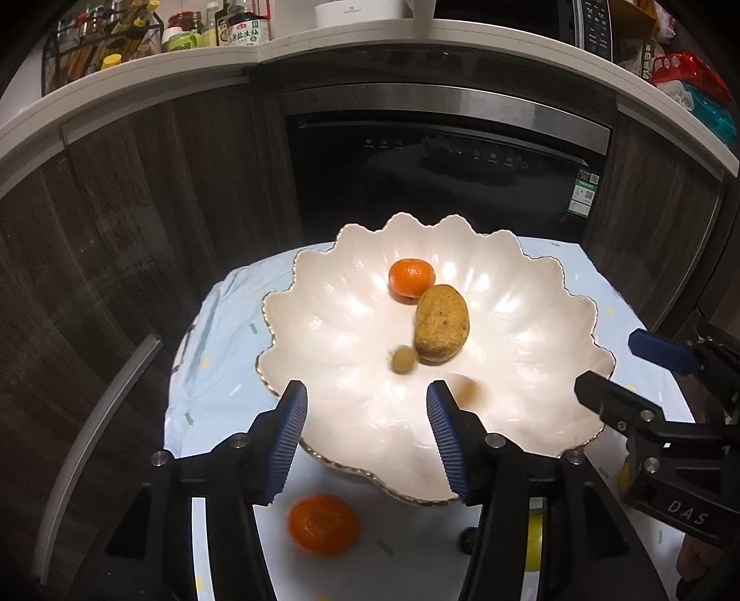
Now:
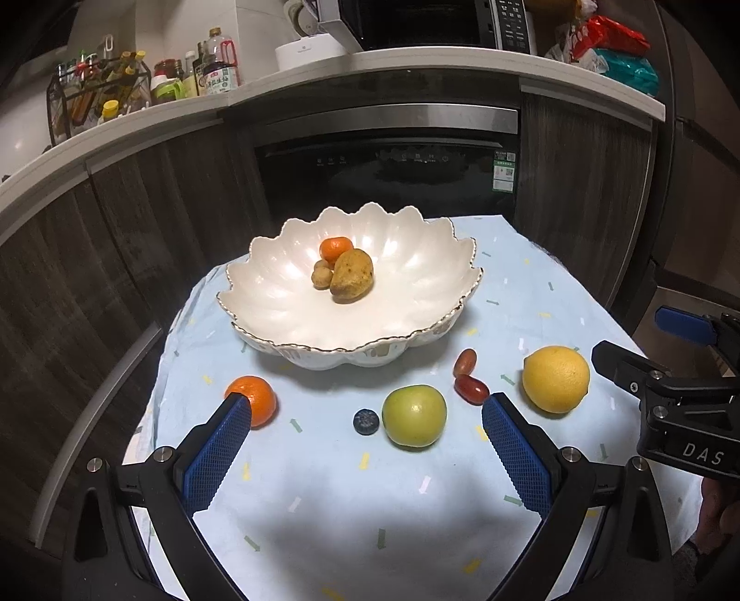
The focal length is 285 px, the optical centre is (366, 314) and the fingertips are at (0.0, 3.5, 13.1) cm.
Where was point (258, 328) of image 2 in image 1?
[311, 401]
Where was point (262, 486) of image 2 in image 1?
out of view
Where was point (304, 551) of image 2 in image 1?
out of view
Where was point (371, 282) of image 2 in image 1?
[466, 337]
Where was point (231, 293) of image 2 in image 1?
[273, 351]
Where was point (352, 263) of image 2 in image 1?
[447, 311]
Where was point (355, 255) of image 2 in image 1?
[448, 298]
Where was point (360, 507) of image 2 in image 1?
out of view
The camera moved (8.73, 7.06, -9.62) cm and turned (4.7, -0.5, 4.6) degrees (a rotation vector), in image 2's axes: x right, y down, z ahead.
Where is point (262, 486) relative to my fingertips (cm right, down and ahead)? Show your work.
Same point in image 1: out of view, so can't triangulate
Estimated depth ~ 18.2 cm
Right of the camera ~ -8.1 cm
Down from the camera ~ 13.3 cm
Offset = (right, down, depth) - fingertips = (-8.1, 13.3, 18.2) - (0.0, 3.5, 13.1) = (-8.1, 9.8, 5.1) cm
Would closing now pinch that exact spot? no
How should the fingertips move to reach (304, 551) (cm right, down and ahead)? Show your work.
Same point in image 1: out of view, so can't triangulate
Estimated depth ~ 14.1 cm
Right of the camera ~ -4.2 cm
Down from the camera ~ 16.2 cm
Offset = (right, down, depth) - fingertips = (-4.2, 16.2, 14.1) - (0.0, 3.5, 13.1) = (-4.2, 12.7, 1.0) cm
Would closing now pinch that exact spot? no
